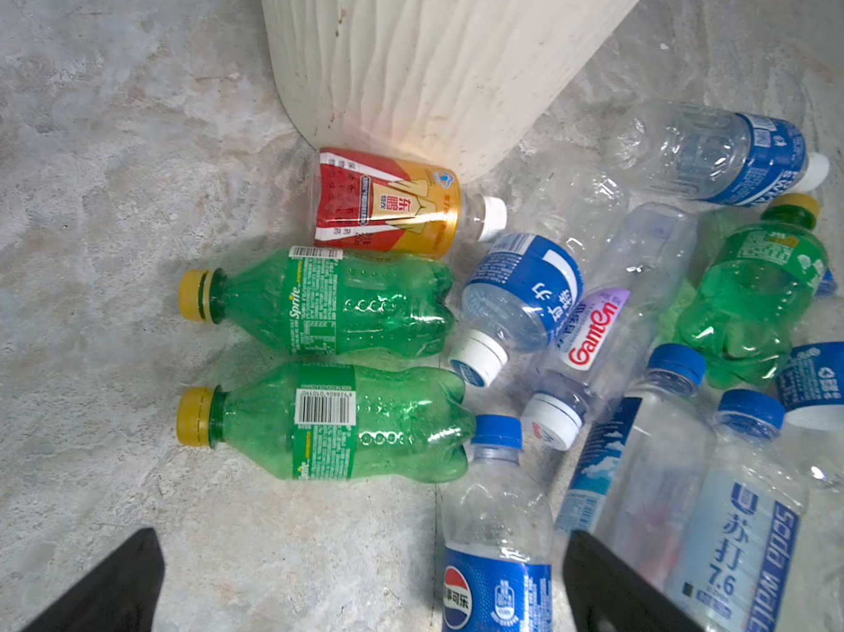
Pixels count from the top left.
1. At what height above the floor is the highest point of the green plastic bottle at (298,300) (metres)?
It reaches 0.061 metres.
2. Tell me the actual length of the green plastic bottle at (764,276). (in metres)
0.161 metres.
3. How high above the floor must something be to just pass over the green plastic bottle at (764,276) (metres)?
Its top is 0.061 metres up.
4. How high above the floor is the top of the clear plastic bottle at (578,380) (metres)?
Its top is 0.053 metres up.
